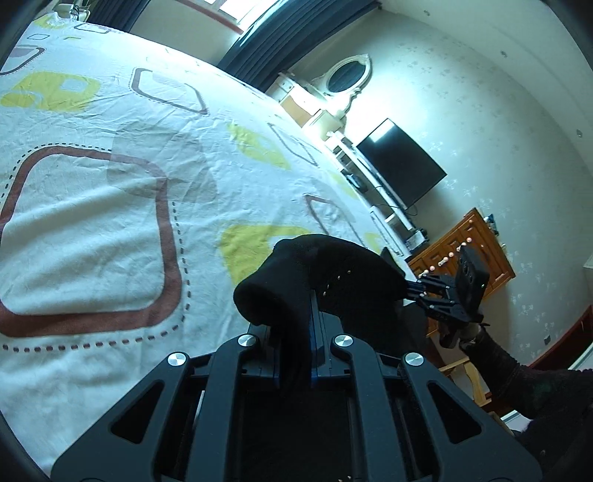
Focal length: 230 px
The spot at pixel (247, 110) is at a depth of 0.7 metres.
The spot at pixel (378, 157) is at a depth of 2.0 metres.
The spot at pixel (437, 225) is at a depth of 1.8 metres.
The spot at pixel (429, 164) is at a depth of 1.7 metres.
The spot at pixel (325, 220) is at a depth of 0.5 metres.
